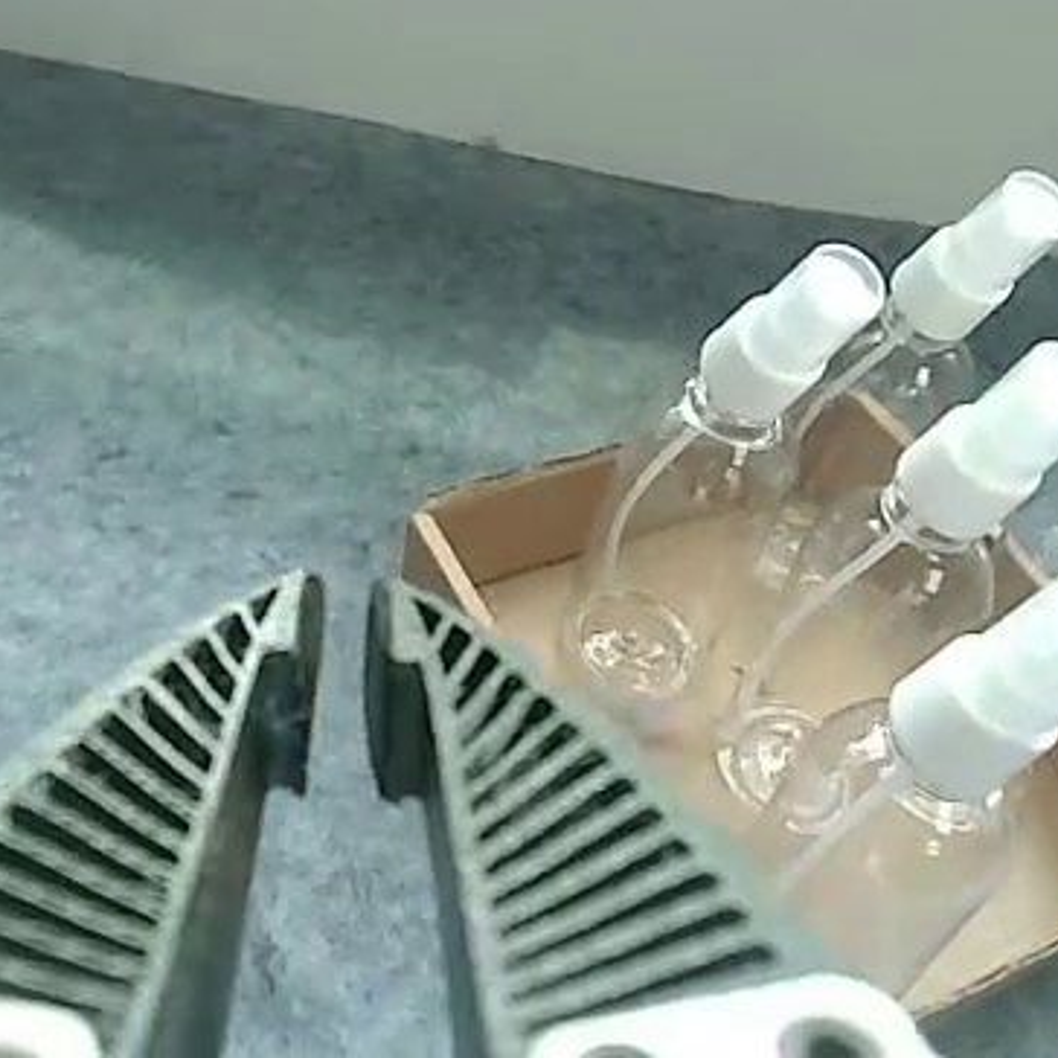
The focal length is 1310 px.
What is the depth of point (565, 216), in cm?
50.8
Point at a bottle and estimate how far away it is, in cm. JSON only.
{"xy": [716, 460], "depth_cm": 29.3}
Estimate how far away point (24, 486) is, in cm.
37.6
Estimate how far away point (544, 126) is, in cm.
52.6
